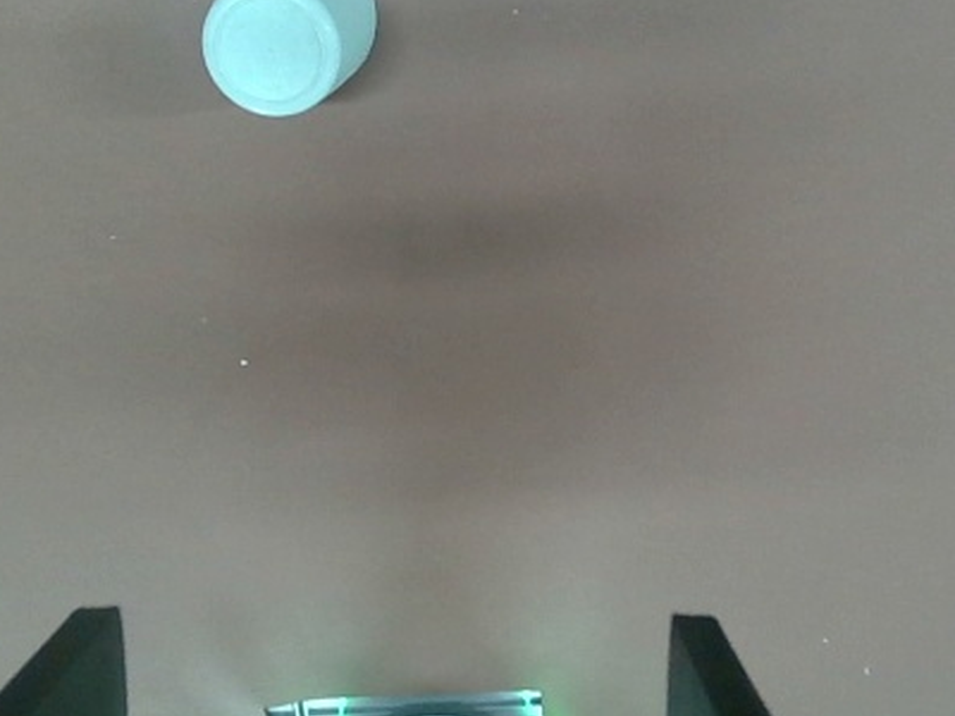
lateral and vertical TCP move to the green cup at column 290, row 27:
left: 6 cm, then up: 14 cm
fingertips to the green cup at column 290, row 27 along approach axis:
23 cm
